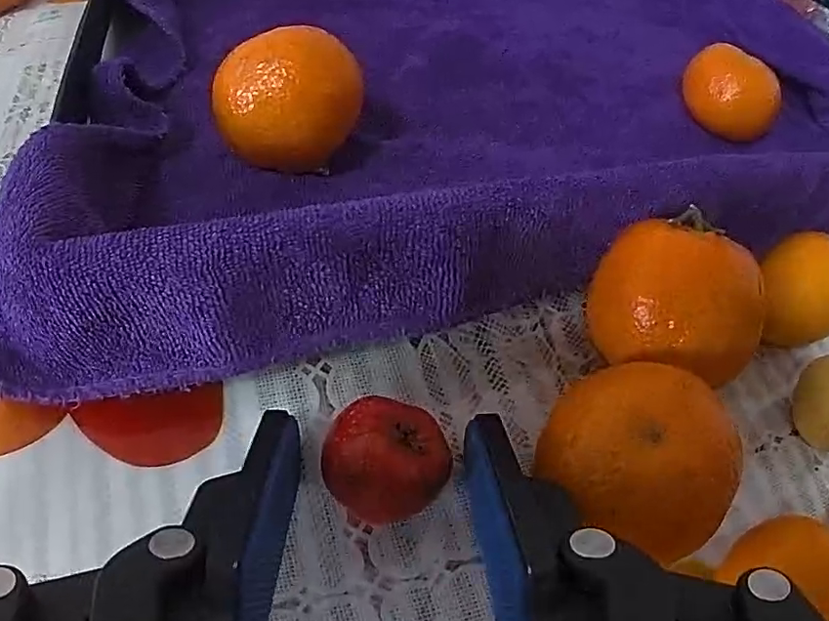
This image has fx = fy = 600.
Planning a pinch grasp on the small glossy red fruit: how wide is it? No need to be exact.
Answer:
Looks like 25 millimeters.
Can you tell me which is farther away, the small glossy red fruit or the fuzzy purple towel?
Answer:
That's the fuzzy purple towel.
